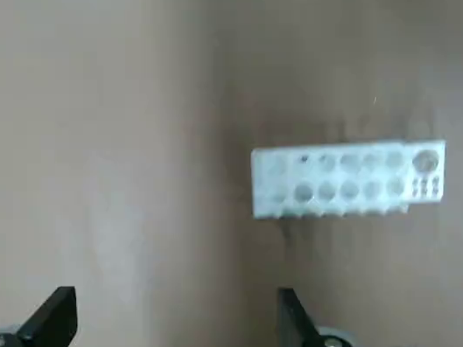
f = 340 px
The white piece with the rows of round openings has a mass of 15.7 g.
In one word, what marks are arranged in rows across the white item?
Circles
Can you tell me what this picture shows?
A pale, rectangular plastic-looking piece with rows of round holes lies on a brownish-grey surface, with two black gripper fingers at the bottom edge.
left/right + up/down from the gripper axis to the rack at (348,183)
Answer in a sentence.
The lateral and vertical move bringing the gripper in line with the rack at (348,183) is 18.8 cm right and 1.7 cm up.
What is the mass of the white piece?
The white piece has a mass of 15.7 g.
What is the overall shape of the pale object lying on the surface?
A long rectangle
